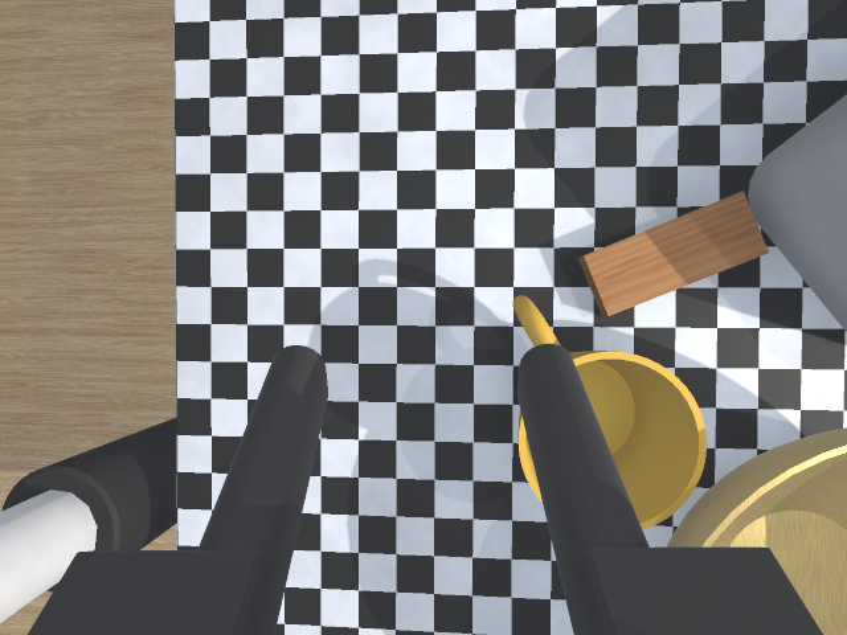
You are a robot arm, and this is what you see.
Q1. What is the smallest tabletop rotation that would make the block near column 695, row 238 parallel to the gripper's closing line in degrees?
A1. 22

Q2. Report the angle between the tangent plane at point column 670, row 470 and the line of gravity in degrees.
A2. 4

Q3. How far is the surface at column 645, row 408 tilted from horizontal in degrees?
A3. 85

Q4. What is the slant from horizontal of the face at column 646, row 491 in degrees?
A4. 86

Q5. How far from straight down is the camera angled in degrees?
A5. 5

